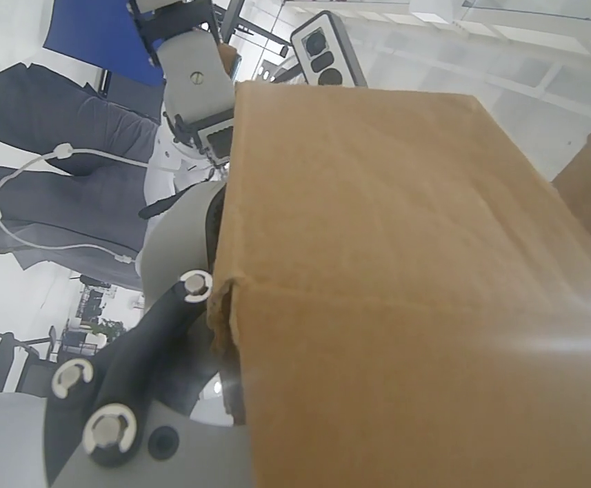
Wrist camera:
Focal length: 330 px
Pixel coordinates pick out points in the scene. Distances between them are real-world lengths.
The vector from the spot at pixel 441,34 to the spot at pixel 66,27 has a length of 7.1 m.
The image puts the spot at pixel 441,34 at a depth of 5.9 m.
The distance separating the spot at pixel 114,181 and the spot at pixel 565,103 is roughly 5.7 m.
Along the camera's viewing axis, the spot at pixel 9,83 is 0.6 m out.
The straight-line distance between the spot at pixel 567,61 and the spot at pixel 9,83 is 6.1 m.
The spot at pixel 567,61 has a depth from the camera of 4.5 m.
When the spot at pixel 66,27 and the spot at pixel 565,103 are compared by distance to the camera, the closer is the spot at pixel 66,27.
